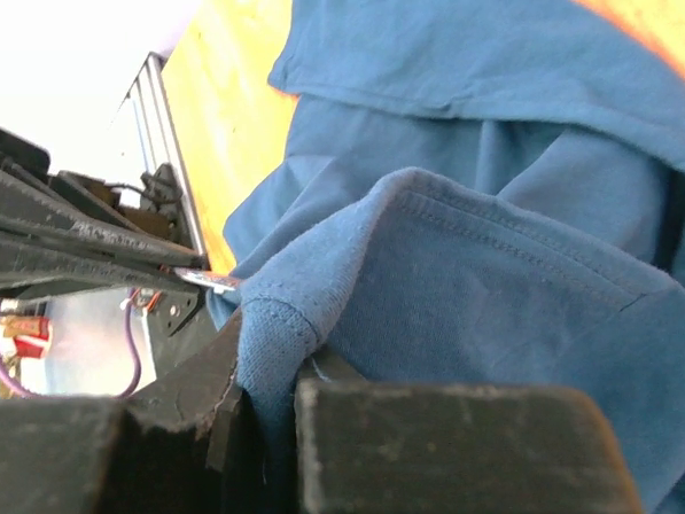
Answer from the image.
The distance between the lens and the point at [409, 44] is 31 centimeters.
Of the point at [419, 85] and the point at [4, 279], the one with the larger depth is the point at [419, 85].
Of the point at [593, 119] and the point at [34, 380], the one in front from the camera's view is the point at [593, 119].
